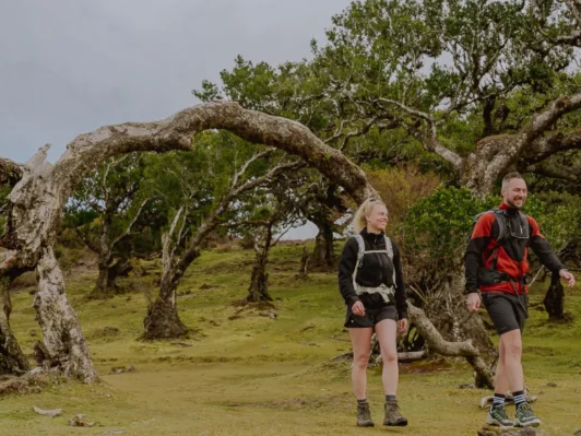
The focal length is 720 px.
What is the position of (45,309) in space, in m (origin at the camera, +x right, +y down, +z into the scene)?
(-3.47, 1.30, 10.26)

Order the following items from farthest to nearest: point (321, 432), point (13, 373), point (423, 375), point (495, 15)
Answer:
point (495, 15) > point (423, 375) > point (13, 373) > point (321, 432)

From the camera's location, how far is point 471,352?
1057 cm

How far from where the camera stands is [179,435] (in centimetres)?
684

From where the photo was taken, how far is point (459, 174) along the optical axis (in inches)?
671

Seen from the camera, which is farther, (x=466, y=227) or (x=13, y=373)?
(x=466, y=227)

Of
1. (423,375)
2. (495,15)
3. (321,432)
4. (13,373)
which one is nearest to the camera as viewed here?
(321,432)

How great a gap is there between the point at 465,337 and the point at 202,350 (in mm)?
9147

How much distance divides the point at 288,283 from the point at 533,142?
21417mm

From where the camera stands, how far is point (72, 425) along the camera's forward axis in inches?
303

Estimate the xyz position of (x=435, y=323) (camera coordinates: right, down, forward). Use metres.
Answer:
(3.06, 2.24, 15.32)

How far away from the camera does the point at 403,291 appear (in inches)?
316

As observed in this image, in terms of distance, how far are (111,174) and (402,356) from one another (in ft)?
99.5

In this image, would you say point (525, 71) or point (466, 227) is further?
point (525, 71)

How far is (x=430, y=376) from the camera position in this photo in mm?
13504

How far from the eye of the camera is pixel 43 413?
27.3ft

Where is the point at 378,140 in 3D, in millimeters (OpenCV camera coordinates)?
(3322, -2933, 27273)

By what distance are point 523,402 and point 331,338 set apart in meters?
15.5

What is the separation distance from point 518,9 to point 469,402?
17.9m

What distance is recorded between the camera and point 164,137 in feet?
37.8

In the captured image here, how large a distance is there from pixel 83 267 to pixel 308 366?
37.9m

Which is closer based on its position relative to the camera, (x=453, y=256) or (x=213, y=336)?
(x=453, y=256)

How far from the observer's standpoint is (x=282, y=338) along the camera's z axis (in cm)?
2279
